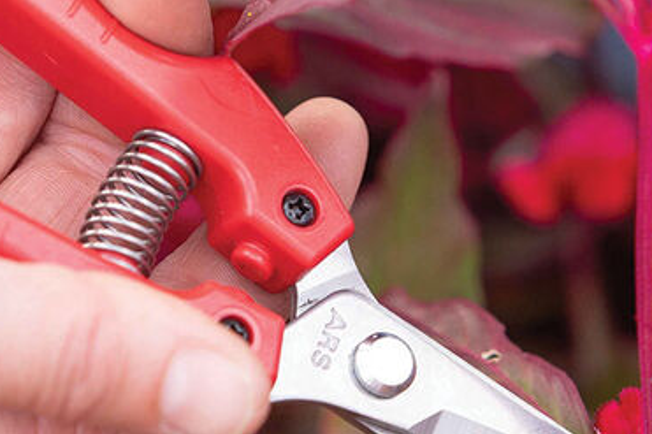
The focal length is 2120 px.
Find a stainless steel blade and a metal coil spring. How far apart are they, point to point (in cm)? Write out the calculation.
Stainless steel blade: at (447, 399), depth: about 29.7 cm
Metal coil spring: at (139, 199), depth: about 30.0 cm
Difference in the image plane: about 5.2 cm
Depth difference = 30.0 - 29.7 = 0.3 cm
Total distance = sqrt(difference in the image plane^2 + depth difference^2) = sqrt(5.2^2 + 0.3^2) = 5.2 cm
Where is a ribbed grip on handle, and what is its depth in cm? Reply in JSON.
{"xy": [41, 14], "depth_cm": 31.1}
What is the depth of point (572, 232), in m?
0.441
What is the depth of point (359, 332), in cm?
30.6
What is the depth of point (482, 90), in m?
0.460
